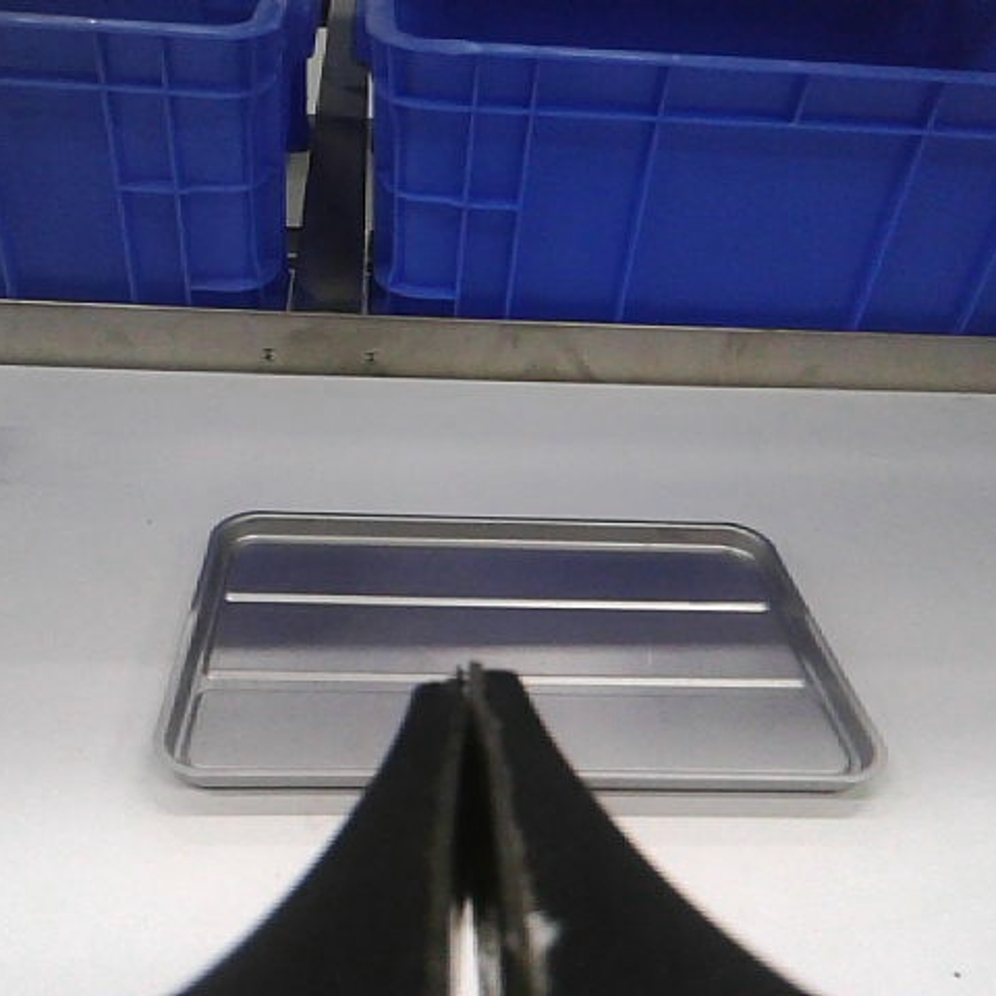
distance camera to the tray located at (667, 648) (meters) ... 0.389
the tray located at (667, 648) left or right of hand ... right
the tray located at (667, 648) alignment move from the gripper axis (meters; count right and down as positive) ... (0.077, 0.127)
